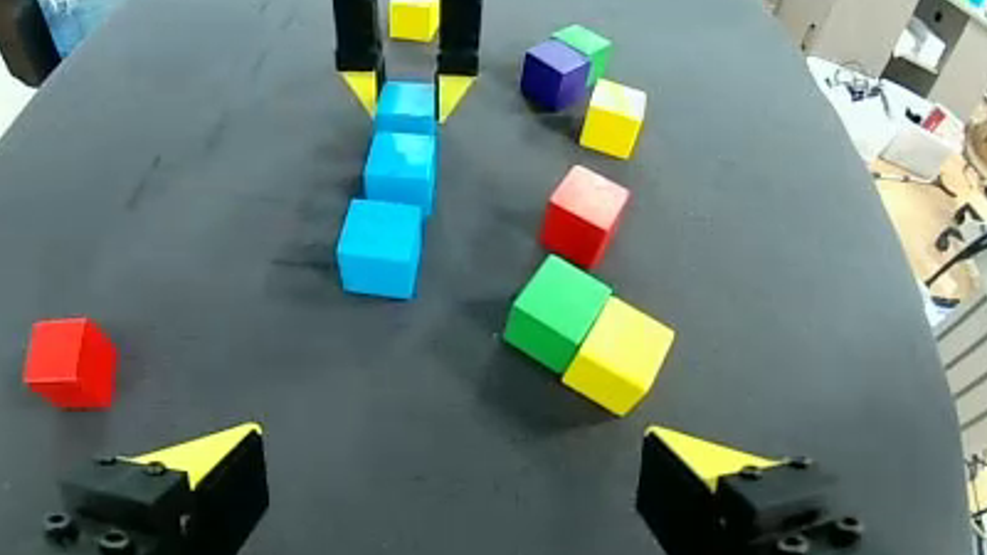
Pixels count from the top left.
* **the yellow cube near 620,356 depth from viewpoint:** 18.3 centimeters
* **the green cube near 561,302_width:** 2.9 centimeters
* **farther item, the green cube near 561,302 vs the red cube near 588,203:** the red cube
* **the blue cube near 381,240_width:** 3.2 centimeters
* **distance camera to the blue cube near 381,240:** 21.0 centimeters
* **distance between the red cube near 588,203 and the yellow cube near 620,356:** 7.5 centimeters
